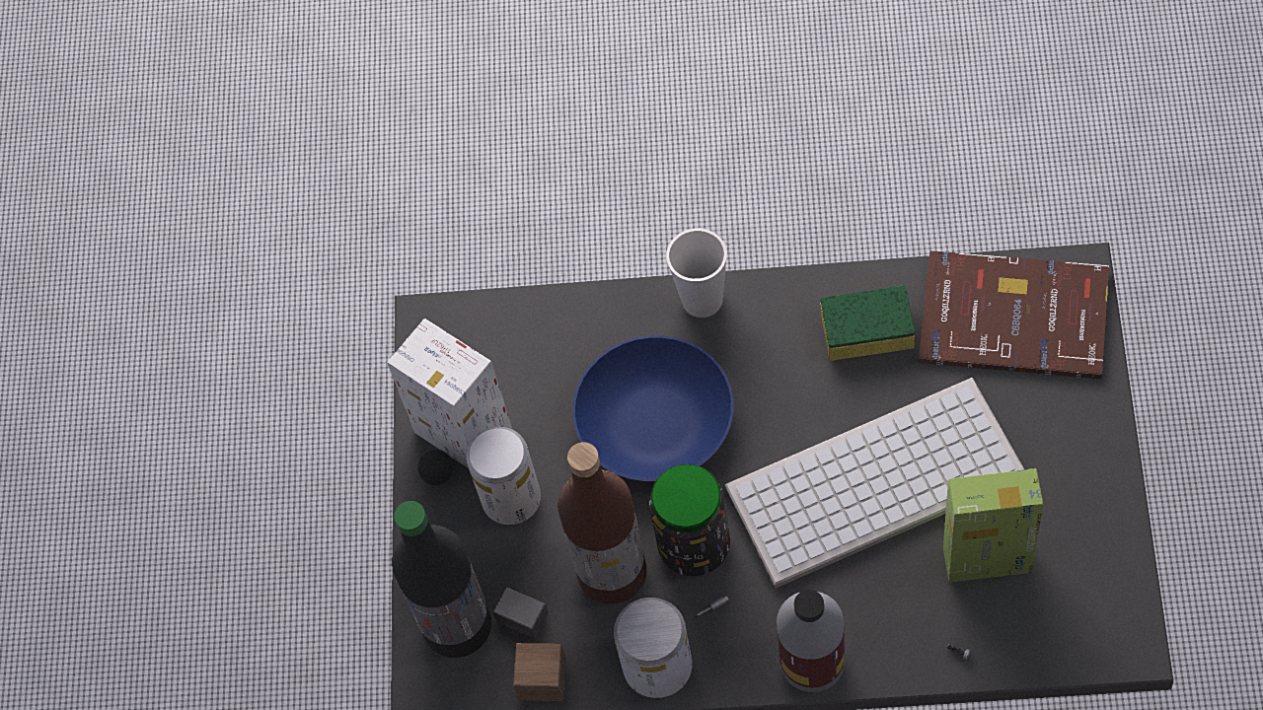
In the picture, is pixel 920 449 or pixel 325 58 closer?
pixel 920 449

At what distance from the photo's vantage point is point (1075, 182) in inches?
139.09

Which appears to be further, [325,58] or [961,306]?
[325,58]

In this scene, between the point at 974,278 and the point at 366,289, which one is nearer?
the point at 974,278

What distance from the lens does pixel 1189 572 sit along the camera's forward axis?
10.640 feet

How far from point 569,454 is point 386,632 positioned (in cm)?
105.5

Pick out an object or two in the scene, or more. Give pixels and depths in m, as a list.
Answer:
- bowl (653,406): 2.676 m
- bottle (601,529): 2.406 m

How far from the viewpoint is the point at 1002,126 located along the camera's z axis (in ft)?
11.770

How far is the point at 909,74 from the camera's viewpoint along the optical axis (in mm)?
3644

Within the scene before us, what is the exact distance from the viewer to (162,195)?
3.663m

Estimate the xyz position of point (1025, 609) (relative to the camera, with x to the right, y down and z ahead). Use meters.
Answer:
(0.417, 0.270, 2.534)

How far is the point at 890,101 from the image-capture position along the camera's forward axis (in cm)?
362.5

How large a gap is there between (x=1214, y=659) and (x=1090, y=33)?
1012 mm

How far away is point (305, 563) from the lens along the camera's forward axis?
336.4 cm

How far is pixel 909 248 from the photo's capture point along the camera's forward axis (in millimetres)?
3508

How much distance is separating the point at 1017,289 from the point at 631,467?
482mm

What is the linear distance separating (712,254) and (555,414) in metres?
0.252

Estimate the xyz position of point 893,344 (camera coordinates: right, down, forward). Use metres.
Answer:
(0.292, -0.012, 2.668)
